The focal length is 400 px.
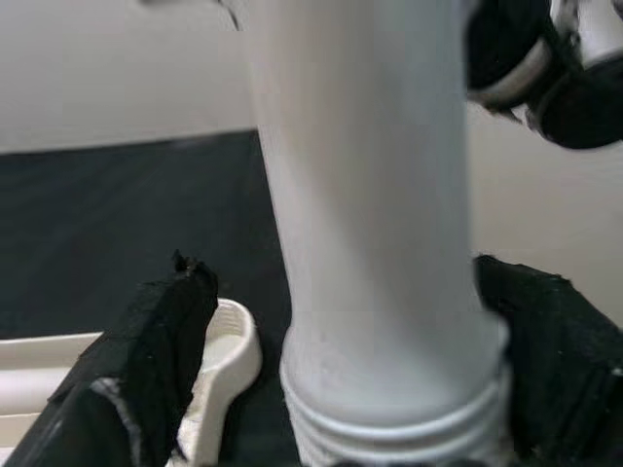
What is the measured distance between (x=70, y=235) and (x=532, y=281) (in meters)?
0.461

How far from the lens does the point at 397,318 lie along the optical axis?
6.2 cm

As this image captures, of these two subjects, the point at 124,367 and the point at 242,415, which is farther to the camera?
the point at 242,415

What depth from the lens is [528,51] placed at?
0.634 feet

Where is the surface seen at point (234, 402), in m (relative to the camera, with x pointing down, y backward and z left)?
(0.099, -0.234, 0.049)

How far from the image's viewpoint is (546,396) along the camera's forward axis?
0.065 metres

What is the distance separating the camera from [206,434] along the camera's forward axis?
0.660 ft

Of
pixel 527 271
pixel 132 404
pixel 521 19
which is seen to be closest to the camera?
pixel 132 404

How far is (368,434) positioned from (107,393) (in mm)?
41

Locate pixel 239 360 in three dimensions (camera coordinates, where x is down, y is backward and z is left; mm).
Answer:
(71, -224, 43)

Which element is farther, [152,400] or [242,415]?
[242,415]

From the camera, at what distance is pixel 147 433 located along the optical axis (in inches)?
2.49

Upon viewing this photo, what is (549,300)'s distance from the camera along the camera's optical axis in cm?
7.0

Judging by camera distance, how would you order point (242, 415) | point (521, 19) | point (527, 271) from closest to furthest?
point (527, 271) < point (521, 19) < point (242, 415)

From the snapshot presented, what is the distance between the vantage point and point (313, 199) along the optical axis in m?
0.059

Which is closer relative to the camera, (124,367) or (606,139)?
(124,367)

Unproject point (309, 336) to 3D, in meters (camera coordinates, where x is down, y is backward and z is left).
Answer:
(0.018, -0.071, 0.001)

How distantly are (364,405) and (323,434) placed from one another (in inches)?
0.41

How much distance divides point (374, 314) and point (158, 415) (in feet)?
0.133

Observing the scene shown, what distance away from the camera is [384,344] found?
0.209 ft

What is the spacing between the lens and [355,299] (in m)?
0.062

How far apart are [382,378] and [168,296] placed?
43mm

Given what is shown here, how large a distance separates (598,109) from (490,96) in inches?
2.27
